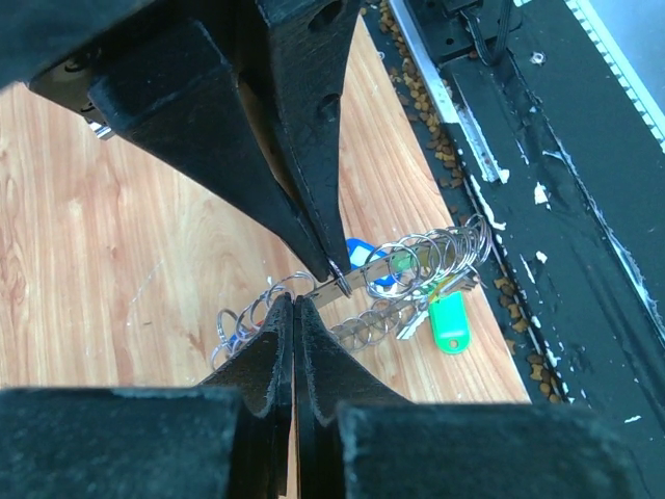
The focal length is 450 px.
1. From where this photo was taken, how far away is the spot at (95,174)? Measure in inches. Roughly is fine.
Roughly 15 inches.
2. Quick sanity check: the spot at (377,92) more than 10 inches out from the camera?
Yes.
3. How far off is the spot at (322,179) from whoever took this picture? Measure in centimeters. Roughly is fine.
Roughly 13 centimeters.
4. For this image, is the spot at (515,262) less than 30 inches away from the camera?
Yes.
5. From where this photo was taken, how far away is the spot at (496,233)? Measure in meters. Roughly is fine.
Roughly 0.31 meters.
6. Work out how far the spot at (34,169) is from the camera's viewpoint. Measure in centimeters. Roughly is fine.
Roughly 41 centimeters.
